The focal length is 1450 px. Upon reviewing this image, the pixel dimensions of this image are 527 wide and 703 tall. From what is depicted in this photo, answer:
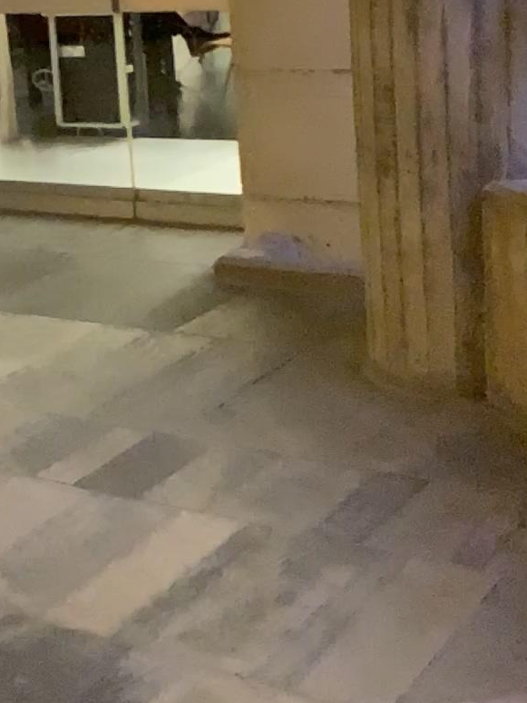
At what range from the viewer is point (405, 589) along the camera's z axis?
8.04 ft

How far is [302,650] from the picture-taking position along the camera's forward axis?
7.48ft

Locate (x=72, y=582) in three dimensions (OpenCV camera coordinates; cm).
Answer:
(-33, 40, 254)

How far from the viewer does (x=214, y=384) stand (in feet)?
11.3

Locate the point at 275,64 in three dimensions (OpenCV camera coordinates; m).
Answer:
(0.04, -0.87, 4.40)

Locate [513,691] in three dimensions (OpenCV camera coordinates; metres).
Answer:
(0.35, 0.47, 2.15)

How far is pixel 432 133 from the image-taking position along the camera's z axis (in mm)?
3050

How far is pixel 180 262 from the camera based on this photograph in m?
4.54

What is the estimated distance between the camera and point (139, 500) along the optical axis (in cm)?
285

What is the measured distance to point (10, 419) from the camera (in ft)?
10.8

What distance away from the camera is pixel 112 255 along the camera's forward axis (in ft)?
15.4

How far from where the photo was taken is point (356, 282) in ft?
13.3
